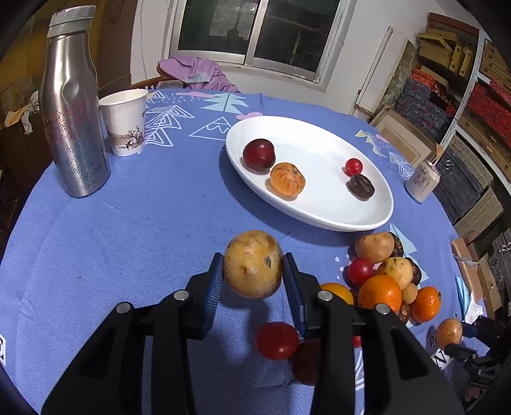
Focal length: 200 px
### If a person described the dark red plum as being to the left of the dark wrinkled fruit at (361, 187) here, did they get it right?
yes

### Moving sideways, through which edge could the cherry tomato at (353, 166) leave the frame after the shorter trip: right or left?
right

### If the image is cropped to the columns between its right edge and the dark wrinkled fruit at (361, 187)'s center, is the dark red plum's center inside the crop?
no

